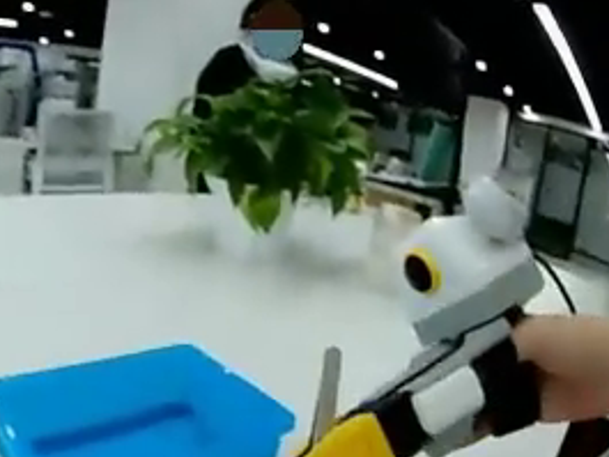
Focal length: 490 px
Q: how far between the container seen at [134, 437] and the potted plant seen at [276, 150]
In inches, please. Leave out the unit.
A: 20.9
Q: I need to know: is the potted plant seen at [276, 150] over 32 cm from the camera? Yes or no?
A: Yes.
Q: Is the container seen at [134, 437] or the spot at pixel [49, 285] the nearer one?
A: container seen at [134, 437]
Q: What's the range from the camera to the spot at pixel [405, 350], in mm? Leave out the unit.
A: 585
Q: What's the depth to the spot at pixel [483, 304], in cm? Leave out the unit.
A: 24.0
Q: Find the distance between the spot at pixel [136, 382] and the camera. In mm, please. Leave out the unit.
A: 323
